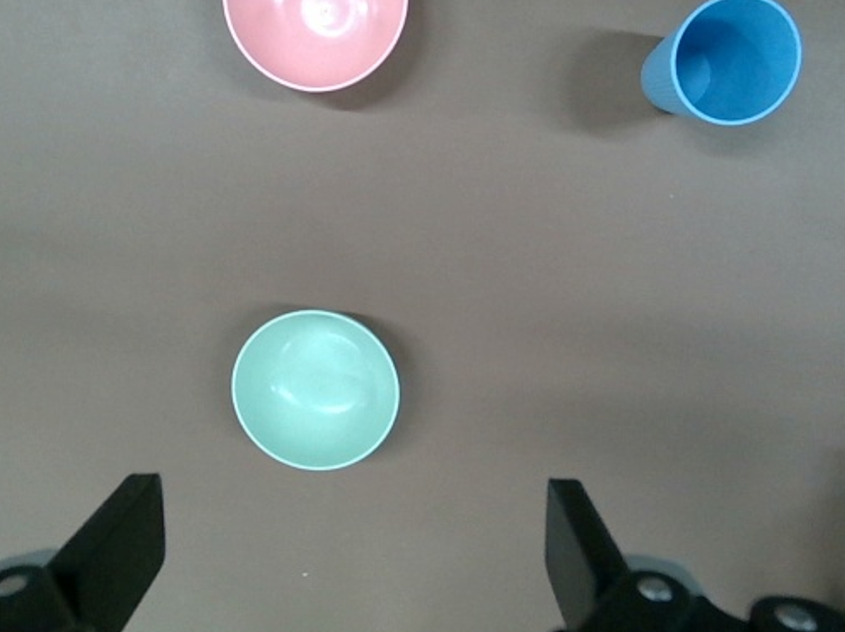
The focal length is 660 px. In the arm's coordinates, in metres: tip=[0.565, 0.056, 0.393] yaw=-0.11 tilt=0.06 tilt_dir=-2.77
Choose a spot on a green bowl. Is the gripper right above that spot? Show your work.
Green bowl: pixel (316, 383)
Going straight down, the gripper lands at: (410, 258)
Error right in the picture: about -0.085 m
Error up in the picture: about -0.111 m
Picture right, in the arm's axes = (cos(yaw), sin(yaw)) = (cos(-0.11), sin(-0.11)) = (0.994, -0.110)
Picture up, in the arm's axes = (-sin(yaw), cos(yaw)) = (0.110, 0.994)
Move = error right * picture right + error up * picture up = -0.085 * (0.994, -0.110) + (-0.111) * (0.110, 0.994) = (-0.097, -0.101) m
Target = tip + move = (0.565, 0.056) + (-0.097, -0.101) = (0.468, -0.045) m
Distance to move = sqrt((-0.097)^2 + (-0.101)^2) = 0.140 m
Lined up (within 0.02 m)? 0.140 >= 0.02, so no
